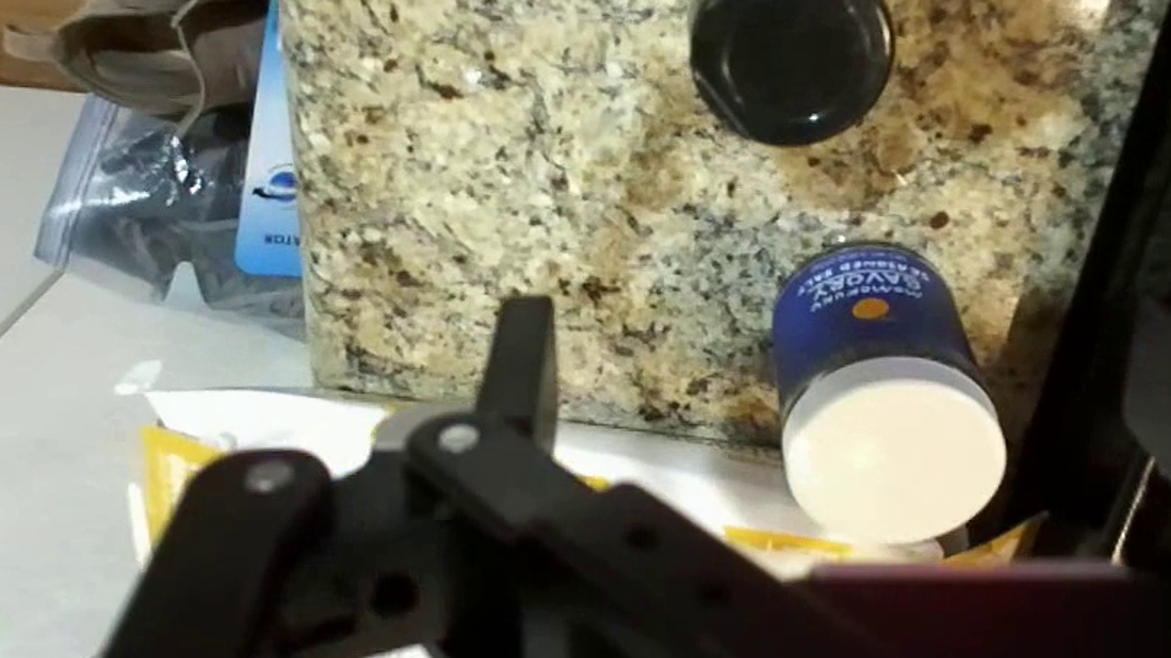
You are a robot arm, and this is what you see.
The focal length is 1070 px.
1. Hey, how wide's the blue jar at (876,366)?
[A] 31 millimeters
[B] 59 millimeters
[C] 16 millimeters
[B] 59 millimeters
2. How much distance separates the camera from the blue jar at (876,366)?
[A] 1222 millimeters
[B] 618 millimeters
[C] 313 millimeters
[C] 313 millimeters
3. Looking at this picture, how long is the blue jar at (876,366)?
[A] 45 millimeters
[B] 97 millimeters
[B] 97 millimeters
